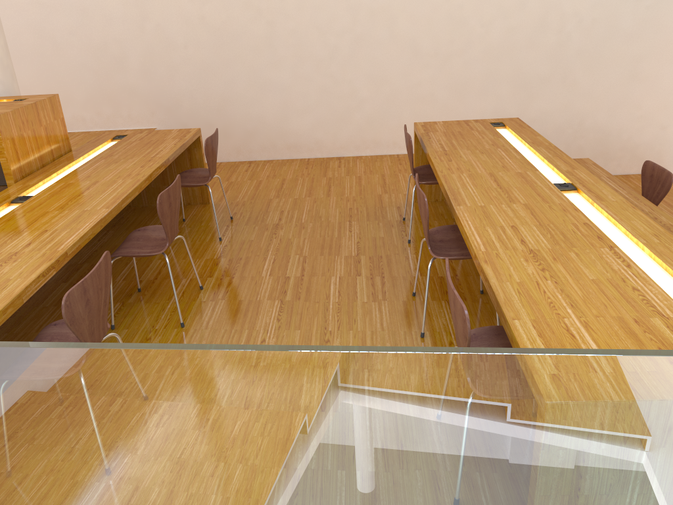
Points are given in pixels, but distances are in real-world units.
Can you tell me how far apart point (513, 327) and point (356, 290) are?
5.21 feet

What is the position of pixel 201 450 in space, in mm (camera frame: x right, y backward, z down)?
(-343, -1481, 503)

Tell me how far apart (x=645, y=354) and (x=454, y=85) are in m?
4.68

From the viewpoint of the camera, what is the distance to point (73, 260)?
3800mm

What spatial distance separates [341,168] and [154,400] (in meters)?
4.21

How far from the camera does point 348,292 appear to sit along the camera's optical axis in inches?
126

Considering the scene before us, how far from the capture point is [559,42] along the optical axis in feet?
17.6

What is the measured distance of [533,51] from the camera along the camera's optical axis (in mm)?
5393

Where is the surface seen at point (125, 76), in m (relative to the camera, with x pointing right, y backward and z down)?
(-2.01, -5.57, -1.68)

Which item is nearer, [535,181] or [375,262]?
[535,181]

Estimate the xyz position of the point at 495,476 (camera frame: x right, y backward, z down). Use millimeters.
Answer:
(386, -1418, 544)

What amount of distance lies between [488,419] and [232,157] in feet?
16.1

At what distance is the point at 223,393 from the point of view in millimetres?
1398

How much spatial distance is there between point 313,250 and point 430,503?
240cm

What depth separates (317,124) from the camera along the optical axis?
5716mm

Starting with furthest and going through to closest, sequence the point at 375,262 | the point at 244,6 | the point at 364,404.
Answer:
the point at 244,6 > the point at 375,262 > the point at 364,404

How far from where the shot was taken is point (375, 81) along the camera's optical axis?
18.2 ft

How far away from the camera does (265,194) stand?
4843 mm

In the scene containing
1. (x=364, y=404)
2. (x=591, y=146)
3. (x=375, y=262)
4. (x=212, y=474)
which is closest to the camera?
(x=364, y=404)

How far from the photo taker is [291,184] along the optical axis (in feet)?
16.7

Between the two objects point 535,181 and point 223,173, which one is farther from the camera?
point 223,173

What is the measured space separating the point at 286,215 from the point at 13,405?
3.00 m

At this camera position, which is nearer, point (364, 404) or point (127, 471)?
point (364, 404)
